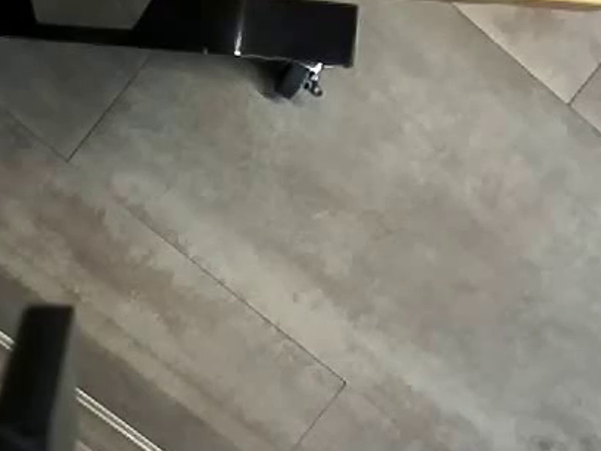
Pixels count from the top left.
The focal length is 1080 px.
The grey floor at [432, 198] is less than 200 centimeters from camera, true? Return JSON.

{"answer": true}

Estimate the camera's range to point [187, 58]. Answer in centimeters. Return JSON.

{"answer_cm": 135.5}

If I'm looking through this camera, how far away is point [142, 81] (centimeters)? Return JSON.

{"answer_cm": 134.4}

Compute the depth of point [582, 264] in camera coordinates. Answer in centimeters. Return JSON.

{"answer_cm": 149.3}

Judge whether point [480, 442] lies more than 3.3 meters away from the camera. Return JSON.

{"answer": false}

